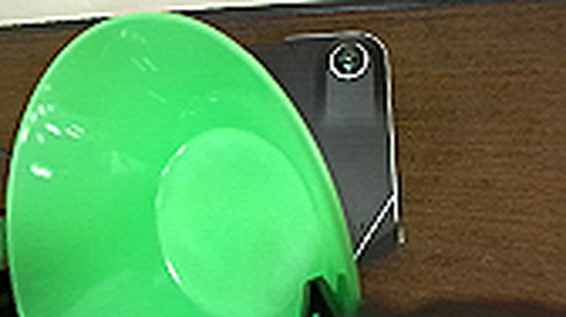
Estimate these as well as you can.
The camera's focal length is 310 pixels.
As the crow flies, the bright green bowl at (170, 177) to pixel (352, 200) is 28.9 centimeters.
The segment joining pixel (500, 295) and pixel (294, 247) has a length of 72.3 centimeters.
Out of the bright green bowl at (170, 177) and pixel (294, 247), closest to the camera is pixel (294, 247).
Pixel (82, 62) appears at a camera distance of 15.6 centimeters.
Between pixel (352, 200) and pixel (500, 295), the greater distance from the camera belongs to pixel (500, 295).
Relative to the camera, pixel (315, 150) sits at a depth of 11.2 centimeters.
